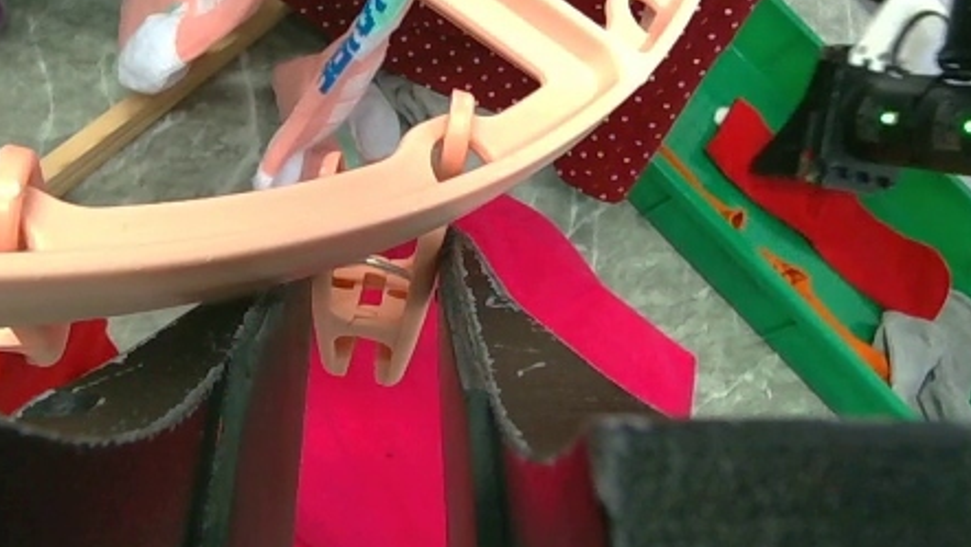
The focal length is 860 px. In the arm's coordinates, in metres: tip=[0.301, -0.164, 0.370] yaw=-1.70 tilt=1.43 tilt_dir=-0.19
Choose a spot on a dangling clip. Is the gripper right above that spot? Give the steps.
Dangling clip: at (378, 313)
Spot straight below the gripper: (380, 248)
Gap right in the picture ≈ 0.005 m
Gap up in the picture ≈ -0.007 m
Picture right, in the arm's axes = (cos(yaw), sin(yaw)) = (cos(-1.70), sin(-1.70)) = (-0.129, -0.992)
Picture up, in the arm's axes = (-sin(yaw), cos(yaw)) = (0.992, -0.129)
Move = gap right * picture right + gap up * picture up = 0.005 * (-0.129, -0.992) + (-0.007) * (0.992, -0.129) = (-0.008, -0.004) m
Goal = tip + move = (0.301, -0.164) + (-0.008, -0.004) = (0.293, -0.168) m
Distance to move = sqrt((-0.008)^2 + (-0.004)^2) = 0.009 m
Lined up (within 0.02 m)? 0.009 < 0.02, so yes
